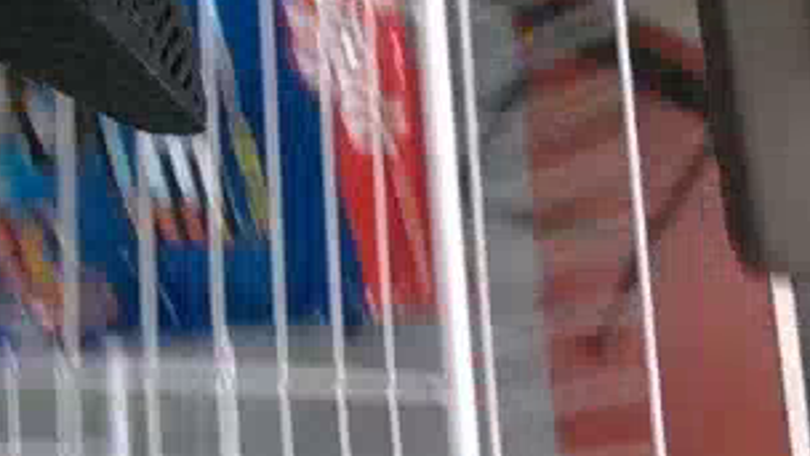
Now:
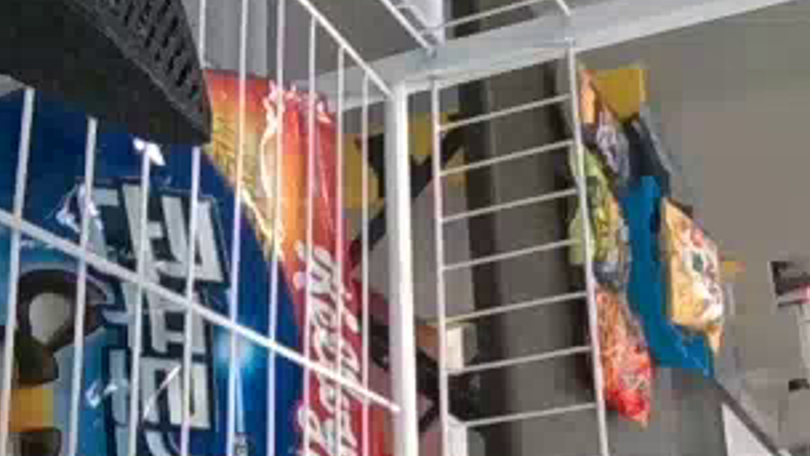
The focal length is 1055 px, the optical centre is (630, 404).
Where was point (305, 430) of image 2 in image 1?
[296, 32]
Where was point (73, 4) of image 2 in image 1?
on the gripper
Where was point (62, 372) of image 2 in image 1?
out of view
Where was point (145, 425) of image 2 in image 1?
hidden
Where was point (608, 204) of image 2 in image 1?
out of view
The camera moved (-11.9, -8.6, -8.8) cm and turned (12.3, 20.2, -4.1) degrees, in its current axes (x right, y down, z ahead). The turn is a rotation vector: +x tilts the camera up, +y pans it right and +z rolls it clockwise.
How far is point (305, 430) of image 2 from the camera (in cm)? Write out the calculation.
Match in image 1: (296, 32)
Lens distortion: small
Corrected for the turn = (296, 32) rotated by (-12.3, -20.2, 4.1) degrees = (-124, 188)
Disparity in x = -124 - 305 = -429 px
Pixels from centre = -124 - 630 = -754 px
Depth = (focal length · move right - pixels from centre · move ahead) / disparity = (1055 · (-11.9) - (-754) · (-8.8)) / (-429) = (-12554.5 - 6635.2) / (-429) = -19189.7 / (-429) = 44.7 cm
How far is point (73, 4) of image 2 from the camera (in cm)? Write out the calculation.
Match in image 1: it moves with the camera, so can't triangulate
Depth ≈ 11.7 cm
